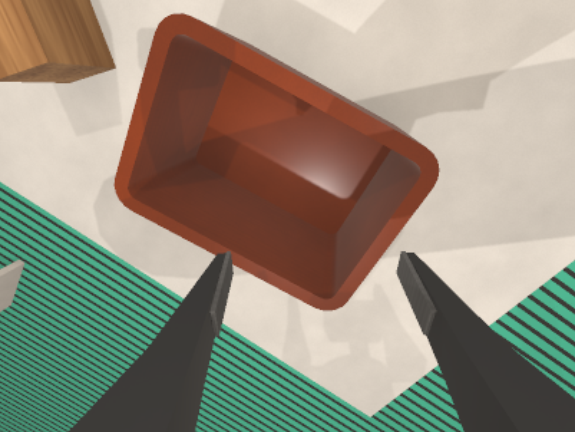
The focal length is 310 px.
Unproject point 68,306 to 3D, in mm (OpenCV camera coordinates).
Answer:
(-1184, 485, 1708)

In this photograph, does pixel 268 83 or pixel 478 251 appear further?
pixel 478 251

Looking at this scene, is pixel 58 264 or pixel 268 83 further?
pixel 58 264

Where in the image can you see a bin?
(267, 164)

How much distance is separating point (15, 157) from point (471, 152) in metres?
0.359

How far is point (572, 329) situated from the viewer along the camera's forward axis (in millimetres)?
1250

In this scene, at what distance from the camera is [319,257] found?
0.658ft

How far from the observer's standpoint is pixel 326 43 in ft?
0.626

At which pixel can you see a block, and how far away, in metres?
(20,3), 0.161 metres

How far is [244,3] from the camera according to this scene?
190mm

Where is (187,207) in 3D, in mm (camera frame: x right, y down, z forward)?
(-58, -5, 178)

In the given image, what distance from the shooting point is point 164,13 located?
201 millimetres

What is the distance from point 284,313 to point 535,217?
0.676 ft

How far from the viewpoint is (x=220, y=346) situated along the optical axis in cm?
162.8

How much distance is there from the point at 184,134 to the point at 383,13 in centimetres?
14.1

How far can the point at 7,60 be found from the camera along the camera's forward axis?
17.4cm

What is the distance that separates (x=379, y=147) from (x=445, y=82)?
0.055 meters

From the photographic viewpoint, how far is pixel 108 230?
0.277 metres
